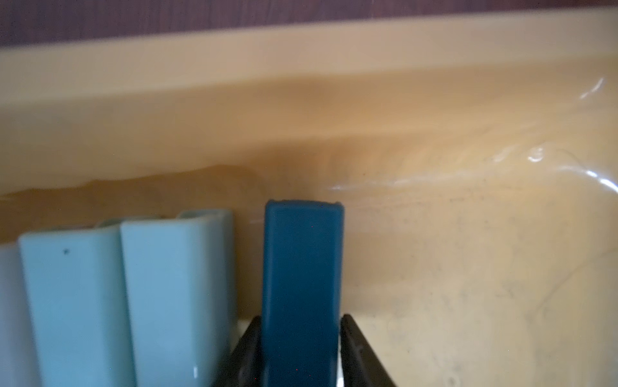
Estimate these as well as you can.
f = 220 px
**Distance of the surface at (118, 275) from camera < 1 inch?**
no

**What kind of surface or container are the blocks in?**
A shiny tan tray or bin

**Estimate the real-world distance between the teal bar @ (302, 261) and the surface at (419, 310). Round it.**
approx. 3 inches

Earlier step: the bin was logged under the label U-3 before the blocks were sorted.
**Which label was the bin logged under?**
U-3

**Which of the surface at (375, 314) or the teal bar @ (302, 261) is the shorter distance from the camera?**
the teal bar @ (302, 261)

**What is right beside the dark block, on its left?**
Pale blue blocks

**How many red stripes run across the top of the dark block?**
There are no red stripes, as the dark block is a plain dark teal.

